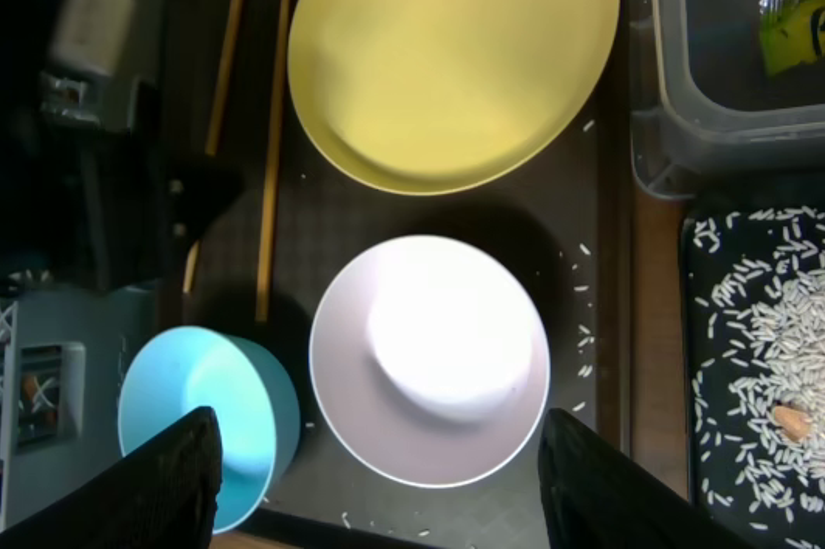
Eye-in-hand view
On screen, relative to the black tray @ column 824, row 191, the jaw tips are lower.
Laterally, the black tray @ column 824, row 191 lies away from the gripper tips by 8 inches to the right.
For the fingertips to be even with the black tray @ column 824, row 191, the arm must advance 6 inches.
